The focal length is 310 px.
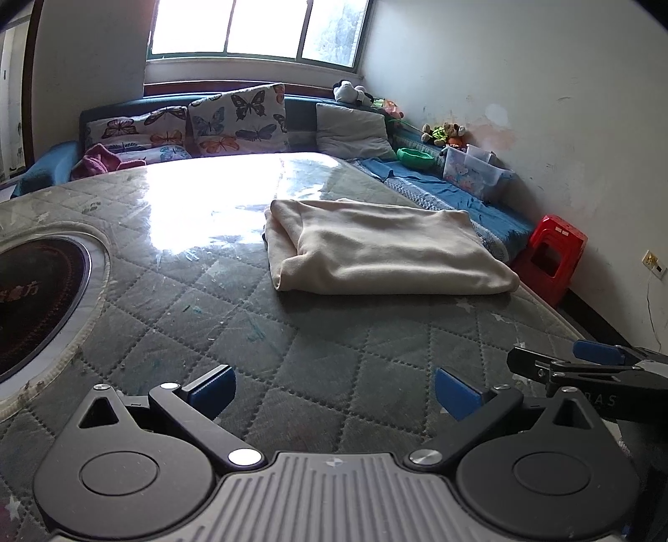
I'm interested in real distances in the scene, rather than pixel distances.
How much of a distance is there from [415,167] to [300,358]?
2.096 m

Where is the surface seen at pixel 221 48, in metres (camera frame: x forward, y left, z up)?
(1.921, 0.977, 2.102)

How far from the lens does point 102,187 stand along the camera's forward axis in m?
0.393

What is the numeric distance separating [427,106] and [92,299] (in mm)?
2721

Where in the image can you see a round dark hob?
[38, 300]

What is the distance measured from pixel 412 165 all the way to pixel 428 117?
2.161ft

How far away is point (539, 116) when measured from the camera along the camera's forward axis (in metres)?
1.482

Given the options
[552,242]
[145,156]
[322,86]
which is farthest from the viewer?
[322,86]

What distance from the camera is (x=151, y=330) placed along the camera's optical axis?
0.208 m

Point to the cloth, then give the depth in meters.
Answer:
(376, 246), 0.332 meters

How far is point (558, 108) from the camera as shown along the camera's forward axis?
1341 mm

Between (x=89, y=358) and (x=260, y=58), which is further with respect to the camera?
(x=260, y=58)

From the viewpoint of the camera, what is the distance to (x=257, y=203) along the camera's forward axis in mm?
412

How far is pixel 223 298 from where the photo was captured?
254 mm

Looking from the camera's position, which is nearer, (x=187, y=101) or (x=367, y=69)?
(x=187, y=101)

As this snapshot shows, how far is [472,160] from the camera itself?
175.6cm

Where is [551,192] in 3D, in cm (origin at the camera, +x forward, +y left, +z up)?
(160.2, -141.0, 65.8)

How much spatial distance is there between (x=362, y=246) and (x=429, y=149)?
214.6 centimetres

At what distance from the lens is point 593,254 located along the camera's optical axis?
1.452m
